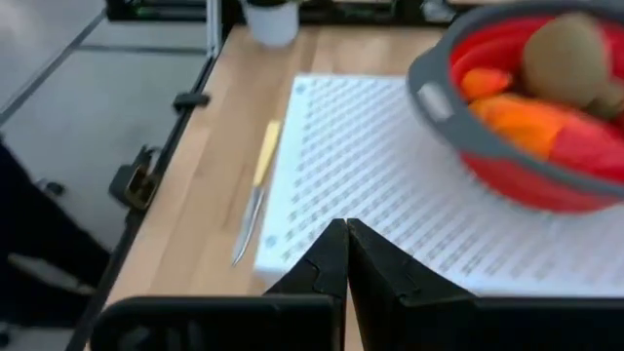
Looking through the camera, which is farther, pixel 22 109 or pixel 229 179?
pixel 22 109

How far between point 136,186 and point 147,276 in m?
0.11

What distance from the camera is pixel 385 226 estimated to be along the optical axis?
0.24 m

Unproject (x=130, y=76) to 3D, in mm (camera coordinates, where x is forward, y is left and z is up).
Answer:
(1956, 1157, 638)

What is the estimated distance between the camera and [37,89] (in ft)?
6.37

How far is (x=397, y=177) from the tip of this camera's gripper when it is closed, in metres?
0.17

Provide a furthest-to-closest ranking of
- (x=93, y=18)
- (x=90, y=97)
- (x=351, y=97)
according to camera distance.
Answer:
(x=93, y=18) → (x=90, y=97) → (x=351, y=97)

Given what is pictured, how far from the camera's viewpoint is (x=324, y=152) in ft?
0.95

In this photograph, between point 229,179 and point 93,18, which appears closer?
point 229,179

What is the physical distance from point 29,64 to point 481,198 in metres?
2.86

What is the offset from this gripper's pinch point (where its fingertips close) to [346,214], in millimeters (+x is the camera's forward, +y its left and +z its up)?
(143, -16, -11)

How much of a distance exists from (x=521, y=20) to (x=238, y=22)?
0.54 m

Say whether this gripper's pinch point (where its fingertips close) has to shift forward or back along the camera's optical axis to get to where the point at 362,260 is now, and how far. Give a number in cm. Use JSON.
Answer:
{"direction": "back", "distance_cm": 3.0}

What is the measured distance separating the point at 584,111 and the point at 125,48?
257.2 cm

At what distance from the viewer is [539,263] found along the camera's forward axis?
0.722 feet

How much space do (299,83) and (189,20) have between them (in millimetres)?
476

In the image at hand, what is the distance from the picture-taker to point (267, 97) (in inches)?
20.89

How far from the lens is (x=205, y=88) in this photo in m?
0.55

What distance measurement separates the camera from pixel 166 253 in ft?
1.25

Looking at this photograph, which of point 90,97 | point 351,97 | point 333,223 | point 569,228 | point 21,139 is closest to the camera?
point 333,223

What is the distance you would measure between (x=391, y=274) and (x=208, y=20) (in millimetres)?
649

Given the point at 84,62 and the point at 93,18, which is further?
the point at 93,18

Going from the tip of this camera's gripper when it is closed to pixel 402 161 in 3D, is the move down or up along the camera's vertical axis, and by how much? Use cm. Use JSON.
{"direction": "up", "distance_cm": 3.3}

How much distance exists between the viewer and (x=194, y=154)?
1.533 feet

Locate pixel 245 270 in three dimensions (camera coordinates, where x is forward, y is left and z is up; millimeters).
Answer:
(365, 80, -108)

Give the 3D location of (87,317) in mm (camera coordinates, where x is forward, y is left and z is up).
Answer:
(347, 254, -157)

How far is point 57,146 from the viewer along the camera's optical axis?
164.8 centimetres
